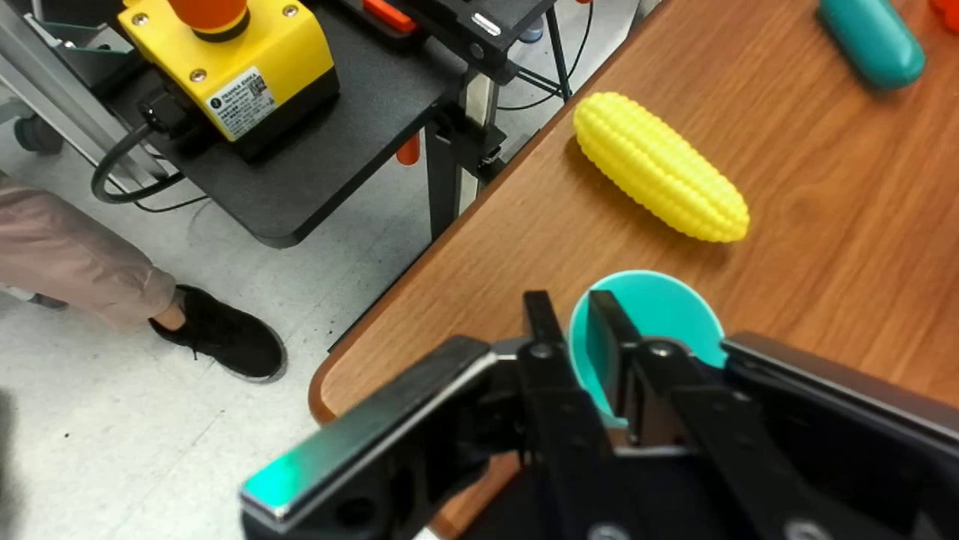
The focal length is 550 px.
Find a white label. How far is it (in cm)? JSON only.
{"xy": [241, 103], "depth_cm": 27.5}
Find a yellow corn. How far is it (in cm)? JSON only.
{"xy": [634, 147], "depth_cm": 23.9}
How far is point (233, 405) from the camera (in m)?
0.922
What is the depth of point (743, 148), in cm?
27.6
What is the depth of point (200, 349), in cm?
89.6
